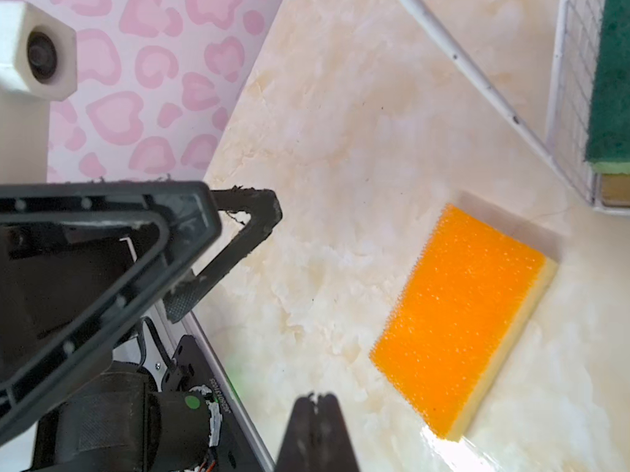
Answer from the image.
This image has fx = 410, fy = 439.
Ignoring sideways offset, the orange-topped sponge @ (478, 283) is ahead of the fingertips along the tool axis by 13.1cm.
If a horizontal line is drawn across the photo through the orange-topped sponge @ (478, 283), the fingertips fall below it.
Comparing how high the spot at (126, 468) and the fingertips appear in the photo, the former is lower.
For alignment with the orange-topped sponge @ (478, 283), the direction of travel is right.
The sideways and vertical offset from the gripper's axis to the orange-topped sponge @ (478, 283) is 10.0cm to the right and 7.1cm down.
